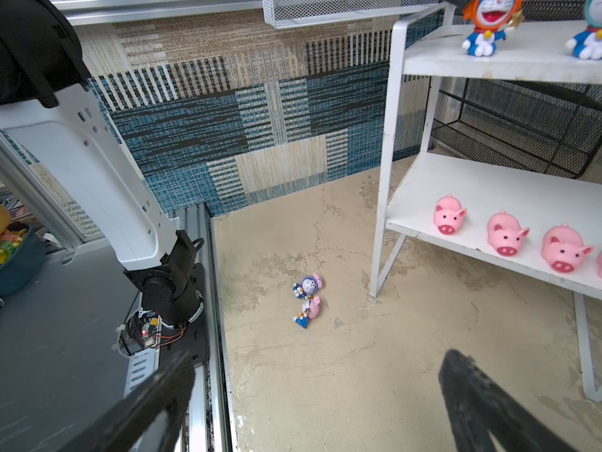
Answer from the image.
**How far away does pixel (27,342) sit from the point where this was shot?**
Looks like 46.5 centimeters.

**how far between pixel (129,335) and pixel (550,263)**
58.9 centimeters

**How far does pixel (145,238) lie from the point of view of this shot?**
Roughly 31.3 centimeters from the viewpoint.

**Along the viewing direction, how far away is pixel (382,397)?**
I'd estimate 32.8 centimeters.

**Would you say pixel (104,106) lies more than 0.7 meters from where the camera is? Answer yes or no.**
No.

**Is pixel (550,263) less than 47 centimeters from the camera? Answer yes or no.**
Yes.

